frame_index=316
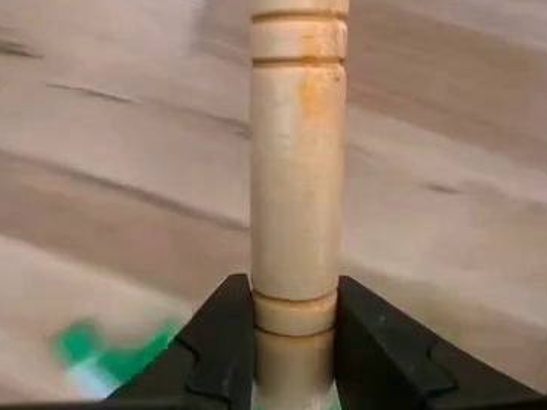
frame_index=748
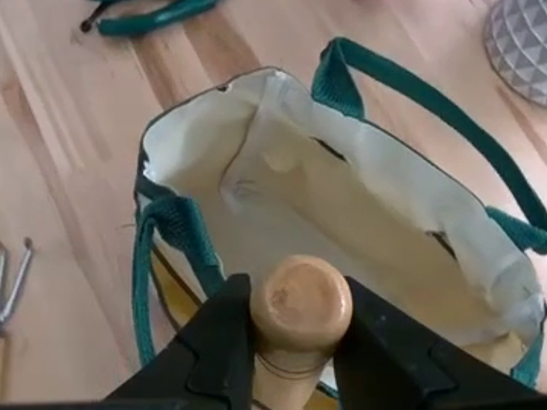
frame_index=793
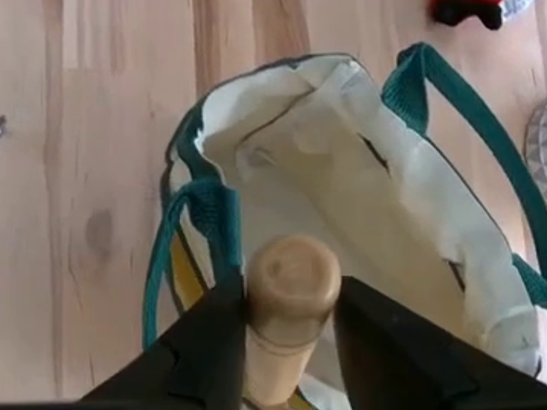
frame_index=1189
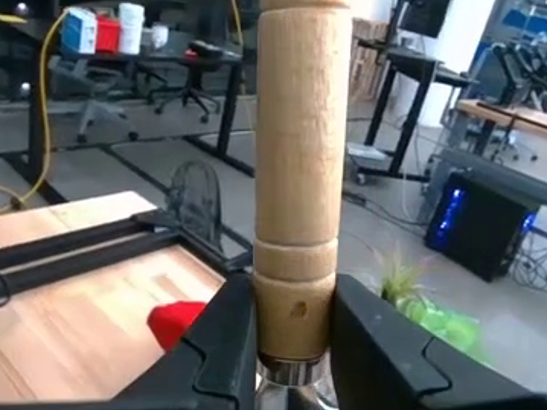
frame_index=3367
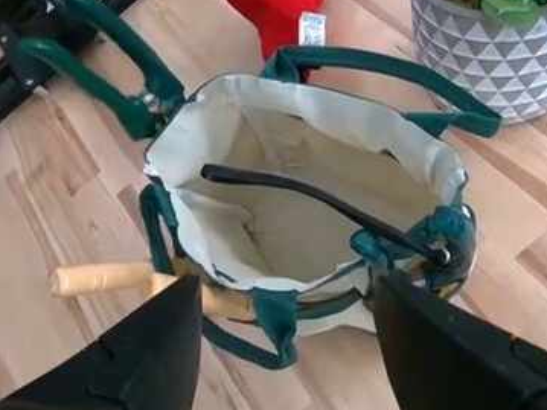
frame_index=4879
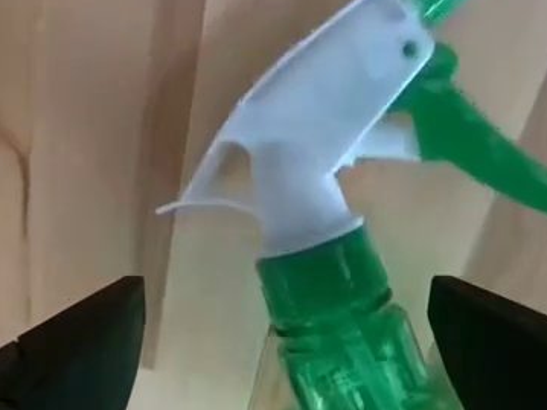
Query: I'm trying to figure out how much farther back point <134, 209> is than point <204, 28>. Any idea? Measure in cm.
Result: 2.1 cm
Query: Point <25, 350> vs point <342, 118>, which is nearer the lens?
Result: point <25, 350>
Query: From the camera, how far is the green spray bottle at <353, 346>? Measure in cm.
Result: 11.8 cm
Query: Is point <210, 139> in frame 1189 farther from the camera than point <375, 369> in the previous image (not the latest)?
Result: yep
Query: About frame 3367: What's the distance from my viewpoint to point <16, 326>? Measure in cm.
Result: 48.2 cm
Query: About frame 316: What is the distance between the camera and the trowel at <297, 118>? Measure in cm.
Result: 8.2 cm
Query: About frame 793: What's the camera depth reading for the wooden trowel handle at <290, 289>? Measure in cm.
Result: 8.9 cm
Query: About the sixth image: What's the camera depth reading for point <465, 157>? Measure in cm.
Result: 11.5 cm
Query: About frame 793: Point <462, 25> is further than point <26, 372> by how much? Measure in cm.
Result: 14.6 cm
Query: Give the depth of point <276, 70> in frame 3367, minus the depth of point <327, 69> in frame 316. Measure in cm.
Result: 24.0 cm
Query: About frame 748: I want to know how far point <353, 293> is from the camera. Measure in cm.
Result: 9.4 cm
